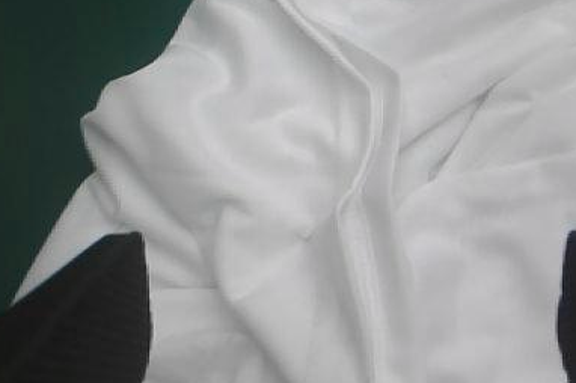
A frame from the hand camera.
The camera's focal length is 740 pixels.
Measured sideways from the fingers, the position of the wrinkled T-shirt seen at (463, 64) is five centimetres right.
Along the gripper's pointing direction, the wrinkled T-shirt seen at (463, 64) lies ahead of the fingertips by twenty-one centimetres.
